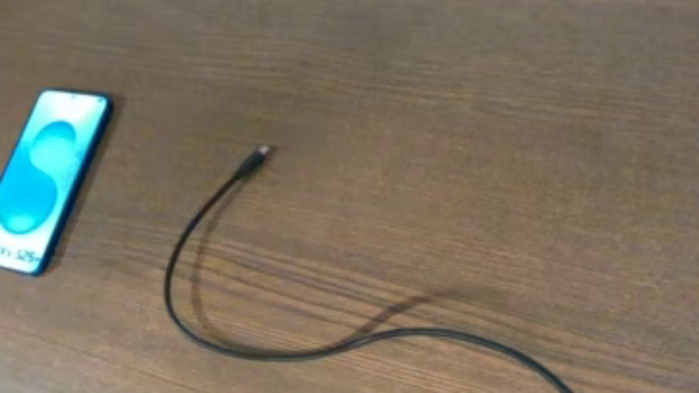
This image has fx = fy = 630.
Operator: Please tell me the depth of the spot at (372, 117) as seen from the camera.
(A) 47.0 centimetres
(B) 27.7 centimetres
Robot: (A) 47.0 centimetres
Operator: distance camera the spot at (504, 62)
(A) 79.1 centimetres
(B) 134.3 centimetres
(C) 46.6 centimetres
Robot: (C) 46.6 centimetres
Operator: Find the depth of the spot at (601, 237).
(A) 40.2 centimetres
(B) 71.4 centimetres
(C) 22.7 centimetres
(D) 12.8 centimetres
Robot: (A) 40.2 centimetres
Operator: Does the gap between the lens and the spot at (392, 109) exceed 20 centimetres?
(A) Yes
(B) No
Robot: (A) Yes
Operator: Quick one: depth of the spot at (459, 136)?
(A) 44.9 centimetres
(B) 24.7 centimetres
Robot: (A) 44.9 centimetres
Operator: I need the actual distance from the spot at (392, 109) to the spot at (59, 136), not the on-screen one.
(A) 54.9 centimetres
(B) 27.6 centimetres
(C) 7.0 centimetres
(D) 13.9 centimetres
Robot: (B) 27.6 centimetres
